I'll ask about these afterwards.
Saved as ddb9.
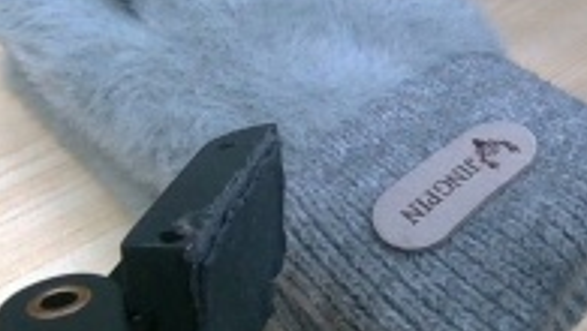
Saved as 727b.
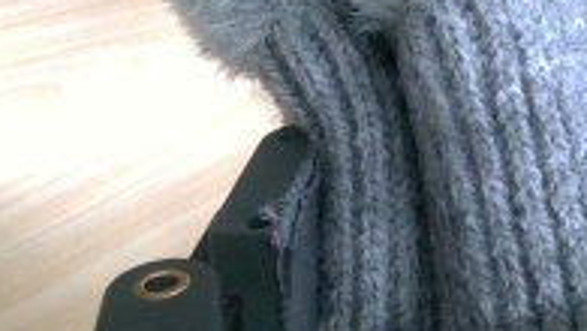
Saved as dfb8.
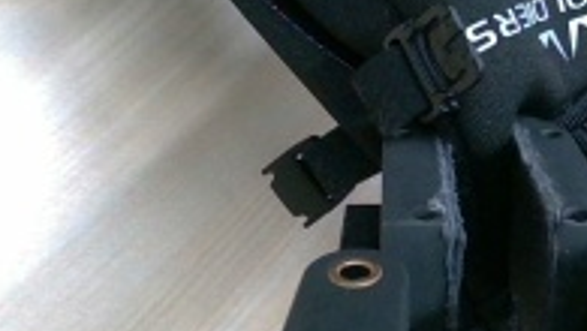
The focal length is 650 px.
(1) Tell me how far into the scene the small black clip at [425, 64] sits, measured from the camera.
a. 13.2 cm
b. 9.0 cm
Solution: b. 9.0 cm
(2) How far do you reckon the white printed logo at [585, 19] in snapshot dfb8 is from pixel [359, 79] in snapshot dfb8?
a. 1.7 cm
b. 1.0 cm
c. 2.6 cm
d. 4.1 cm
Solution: d. 4.1 cm
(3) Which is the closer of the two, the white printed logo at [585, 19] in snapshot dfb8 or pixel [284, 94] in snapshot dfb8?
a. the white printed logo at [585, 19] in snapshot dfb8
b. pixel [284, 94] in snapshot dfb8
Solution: a. the white printed logo at [585, 19] in snapshot dfb8
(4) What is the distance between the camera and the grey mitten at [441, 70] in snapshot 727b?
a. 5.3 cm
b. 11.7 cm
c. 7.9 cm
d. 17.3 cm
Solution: c. 7.9 cm
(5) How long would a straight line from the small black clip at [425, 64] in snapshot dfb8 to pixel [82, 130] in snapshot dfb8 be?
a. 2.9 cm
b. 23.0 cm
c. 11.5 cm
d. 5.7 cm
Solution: c. 11.5 cm
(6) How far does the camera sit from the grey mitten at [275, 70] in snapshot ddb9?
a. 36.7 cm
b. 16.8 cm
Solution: b. 16.8 cm
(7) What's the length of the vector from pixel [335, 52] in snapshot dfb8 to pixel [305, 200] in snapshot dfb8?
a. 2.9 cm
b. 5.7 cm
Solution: a. 2.9 cm
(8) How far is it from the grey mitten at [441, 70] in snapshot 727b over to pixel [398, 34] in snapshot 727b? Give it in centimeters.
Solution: 0.8 cm
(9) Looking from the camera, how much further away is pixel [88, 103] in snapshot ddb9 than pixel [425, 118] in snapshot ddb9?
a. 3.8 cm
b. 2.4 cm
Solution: a. 3.8 cm
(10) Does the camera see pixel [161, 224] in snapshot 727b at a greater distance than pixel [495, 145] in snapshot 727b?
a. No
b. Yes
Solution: b. Yes
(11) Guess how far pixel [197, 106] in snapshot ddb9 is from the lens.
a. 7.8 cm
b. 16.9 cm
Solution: b. 16.9 cm
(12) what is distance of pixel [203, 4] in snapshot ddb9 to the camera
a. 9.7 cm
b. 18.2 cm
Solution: b. 18.2 cm
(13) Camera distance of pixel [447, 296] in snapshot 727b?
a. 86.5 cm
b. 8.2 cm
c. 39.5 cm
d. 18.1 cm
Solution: b. 8.2 cm
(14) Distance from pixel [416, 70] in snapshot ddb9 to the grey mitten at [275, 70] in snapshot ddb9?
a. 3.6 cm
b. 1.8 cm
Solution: a. 3.6 cm
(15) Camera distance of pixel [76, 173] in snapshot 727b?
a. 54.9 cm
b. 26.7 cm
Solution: b. 26.7 cm
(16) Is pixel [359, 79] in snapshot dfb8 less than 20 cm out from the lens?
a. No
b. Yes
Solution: b. Yes
